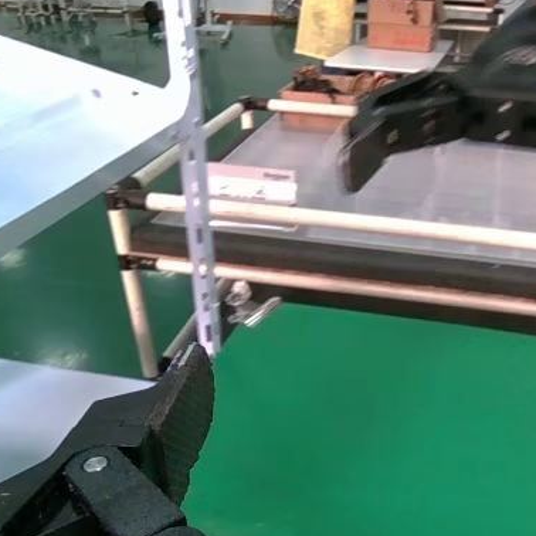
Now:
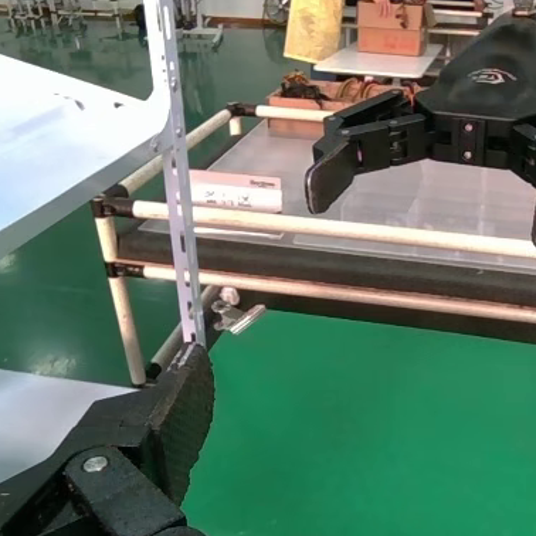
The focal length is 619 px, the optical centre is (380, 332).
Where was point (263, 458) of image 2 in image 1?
[278, 451]
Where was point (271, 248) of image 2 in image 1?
[285, 241]
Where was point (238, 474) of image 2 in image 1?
[254, 466]
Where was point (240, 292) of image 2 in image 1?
[252, 286]
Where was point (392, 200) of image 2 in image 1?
[406, 194]
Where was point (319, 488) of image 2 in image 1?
[335, 481]
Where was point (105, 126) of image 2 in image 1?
[122, 115]
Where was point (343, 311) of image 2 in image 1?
[357, 304]
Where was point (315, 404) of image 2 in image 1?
[330, 397]
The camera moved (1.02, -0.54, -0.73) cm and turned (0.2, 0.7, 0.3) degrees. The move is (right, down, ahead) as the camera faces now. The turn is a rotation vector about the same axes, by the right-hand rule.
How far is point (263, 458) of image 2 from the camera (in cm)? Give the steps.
Match in image 1: (278, 451)
Lens distortion: small
Without the rotation = (278, 451) rotated by (-0.2, -0.7, -0.3) degrees = (271, 454)
Parallax in x = 271 - 263 = 8 px, too small to triangulate
Estimated depth: about 62.7 cm
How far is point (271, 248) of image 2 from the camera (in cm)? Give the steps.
Match in image 1: (285, 241)
Lens distortion: small
Without the rotation = (285, 241) rotated by (-0.2, -0.7, -0.3) degrees = (277, 244)
Parallax in x = 277 - 271 = 6 px, too small to triangulate
Estimated depth: about 96.9 cm
